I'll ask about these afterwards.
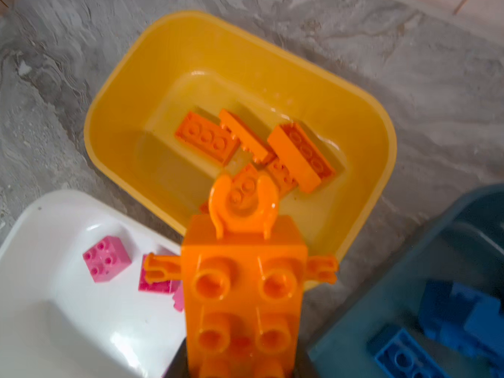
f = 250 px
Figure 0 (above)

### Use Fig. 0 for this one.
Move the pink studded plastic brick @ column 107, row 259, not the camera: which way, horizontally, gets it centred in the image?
Right

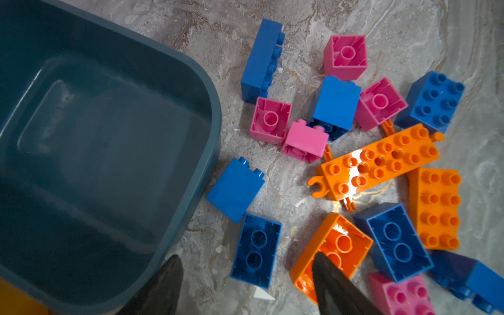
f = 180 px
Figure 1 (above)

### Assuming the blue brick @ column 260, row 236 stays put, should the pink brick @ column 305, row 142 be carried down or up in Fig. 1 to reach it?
Down

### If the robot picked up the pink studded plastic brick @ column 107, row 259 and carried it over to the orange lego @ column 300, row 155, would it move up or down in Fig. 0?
Up

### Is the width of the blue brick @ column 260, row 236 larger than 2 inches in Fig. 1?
No

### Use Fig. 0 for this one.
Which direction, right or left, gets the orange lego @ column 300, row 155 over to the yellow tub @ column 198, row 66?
Left

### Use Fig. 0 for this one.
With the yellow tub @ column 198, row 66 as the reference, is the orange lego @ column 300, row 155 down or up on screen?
Down

